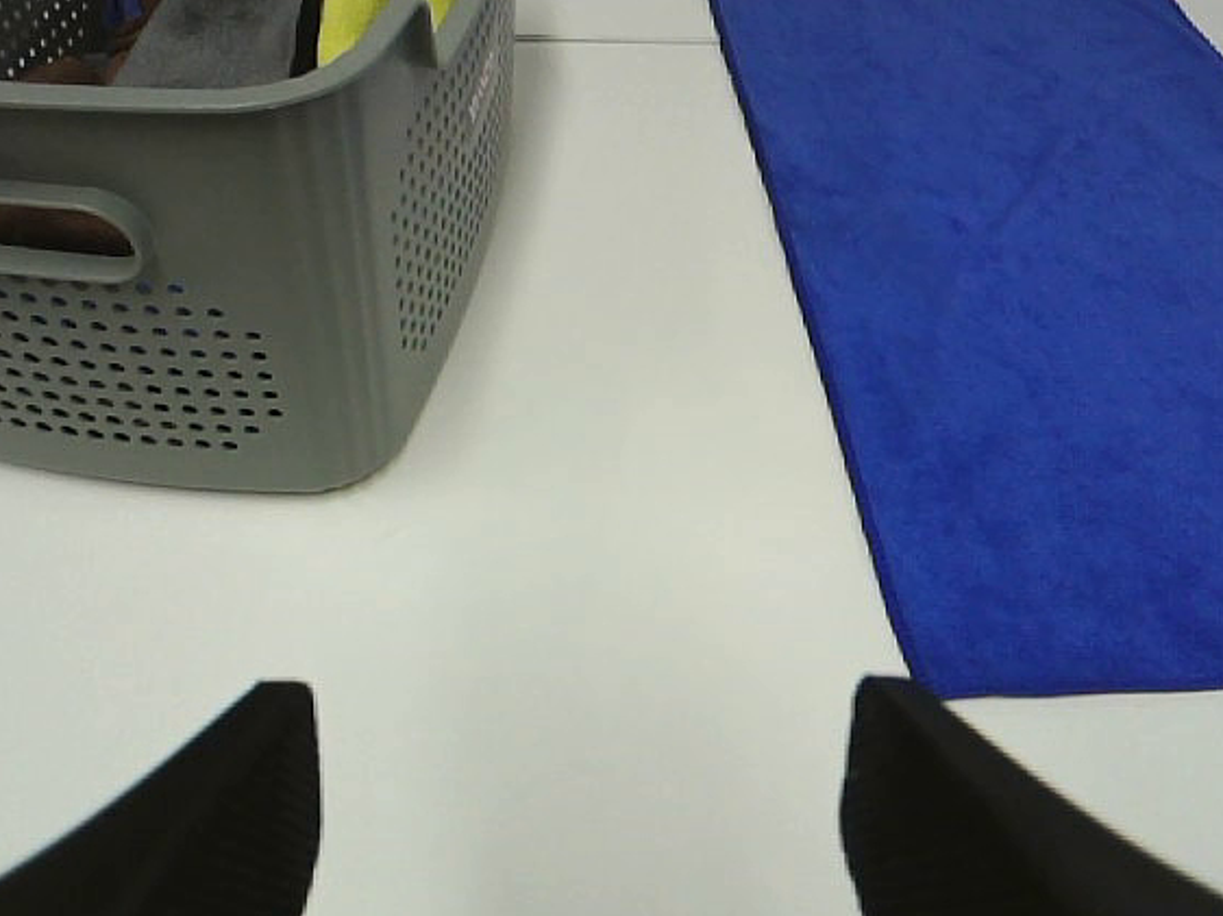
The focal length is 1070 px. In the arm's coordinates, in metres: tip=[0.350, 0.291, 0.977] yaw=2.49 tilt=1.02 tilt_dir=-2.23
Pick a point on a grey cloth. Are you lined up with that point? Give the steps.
Grey cloth: pixel (201, 42)
Going straight down, the gripper lands: below the picture
Error right in the picture ≈ -0.155 m
Error up in the picture ≈ 0.376 m
Picture right, in the arm's axes = (cos(yaw), sin(yaw)) = (cos(2.49), sin(2.49)) = (-0.795, 0.606)
Picture up, in the arm's axes = (-sin(yaw), cos(yaw)) = (-0.606, -0.795)
Move = error right × picture right + error up × picture up = -0.155 × (-0.795, 0.606) + 0.376 × (-0.606, -0.795) = (-0.105, -0.393) m
Goal = tip + move = (0.350, 0.291) + (-0.105, -0.393) = (0.245, -0.102) m
Length of the move = √((-0.105)² + (-0.393)²) = 0.407 m
Lined up (within 0.02 m)? 0.407 ≥ 0.02, so no
